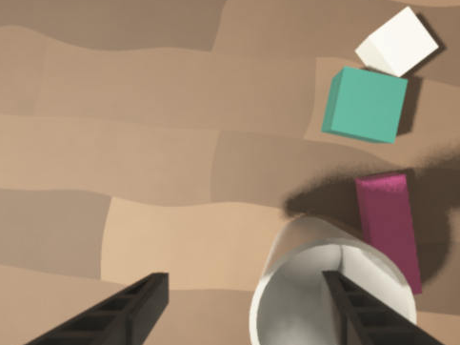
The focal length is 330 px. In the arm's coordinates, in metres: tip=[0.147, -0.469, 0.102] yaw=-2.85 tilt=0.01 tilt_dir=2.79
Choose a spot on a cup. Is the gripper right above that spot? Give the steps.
Cup: at (295, 296)
Going straight down, the gripper lands at: (254, 228)
Offset right in the image ~ 0.028 m
Offset up in the image ~ -0.041 m
Image right, in the arm's axes = (cos(yaw), sin(yaw)) = (cos(-2.85), sin(-2.85)) = (-0.958, -0.287)
Image up, in the arm's axes = (-sin(yaw), cos(yaw)) = (0.287, -0.958)
Move = offset right * image right + offset up * image up = 0.028 * (-0.958, -0.287) + (-0.041) * (0.287, -0.958) = (-0.039, 0.031) m
New position = tip + move = (0.147, -0.469) + (-0.039, 0.031) = (0.108, -0.438) m
Length of the move = sqrt((-0.039)**2 + 0.031**2) = 0.050 m
Lined up (within 0.02 m)? 0.050 >= 0.02, so no
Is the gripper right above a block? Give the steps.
Block: at (390, 222)
Going straight down, the gripper lands at: (254, 228)
Offset right in the image ~ 0.092 m
Offset up in the image ~ 0.009 m
Image right, in the arm's axes = (cos(yaw), sin(yaw)) = (cos(-2.85), sin(-2.85)) = (-0.958, -0.287)
Image up, in the arm's axes = (-sin(yaw), cos(yaw)) = (0.287, -0.958)
Move = offset right * image right + offset up * image up = 0.092 * (-0.958, -0.287) + 0.009 * (0.287, -0.958) = (-0.086, -0.035) m
New position = tip + move = (0.147, -0.469) + (-0.086, -0.035) = (0.061, -0.504) m
Length of the move = sqrt((-0.086)**2 + (-0.035)**2) = 0.093 m
Lined up (within 0.02 m)? 0.093 >= 0.02, so no
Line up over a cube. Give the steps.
Cube: at (396, 46)
Going straight down, the gripper lands at: (254, 228)
Offset right in the image ~ 0.092 m
Offset up in the image ~ 0.124 m
Image right, in the arm's axes = (cos(yaw), sin(yaw)) = (cos(-2.85), sin(-2.85)) = (-0.958, -0.287)
Image up, in the arm's axes = (-sin(yaw), cos(yaw)) = (0.287, -0.958)
Move = offset right * image right + offset up * image up = 0.092 * (-0.958, -0.287) + 0.124 * (0.287, -0.958) = (-0.053, -0.145) m
New position = tip + move = (0.147, -0.469) + (-0.053, -0.145) = (0.094, -0.614) m
Length of the move = sqrt((-0.053)**2 + (-0.145)**2) = 0.154 m
Already lined up (within 0.02 m)? 0.154 >= 0.02, so no
